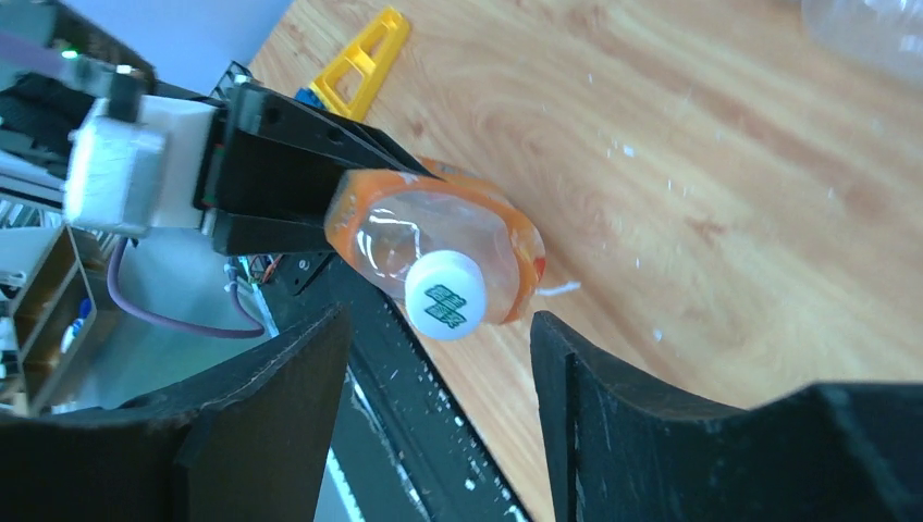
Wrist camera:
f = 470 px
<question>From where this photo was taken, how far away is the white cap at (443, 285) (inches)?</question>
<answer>6 inches</answer>
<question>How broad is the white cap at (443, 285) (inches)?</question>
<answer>1 inch</answer>
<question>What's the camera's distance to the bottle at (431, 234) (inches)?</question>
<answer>8 inches</answer>
